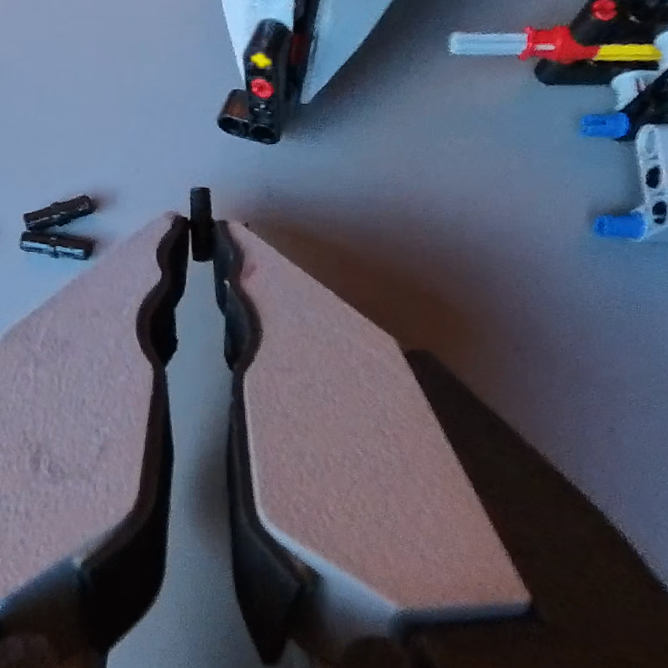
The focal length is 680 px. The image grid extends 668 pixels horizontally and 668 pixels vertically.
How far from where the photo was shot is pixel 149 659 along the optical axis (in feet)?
0.45

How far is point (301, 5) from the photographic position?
130mm

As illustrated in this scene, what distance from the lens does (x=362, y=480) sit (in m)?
0.08

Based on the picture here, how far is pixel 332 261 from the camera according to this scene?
0.16 m

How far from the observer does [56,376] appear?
0.09 m

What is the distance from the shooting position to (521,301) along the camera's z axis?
16.4 centimetres

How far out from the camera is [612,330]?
6.50 inches

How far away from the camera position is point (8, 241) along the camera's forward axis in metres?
0.15

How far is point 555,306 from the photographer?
164 mm
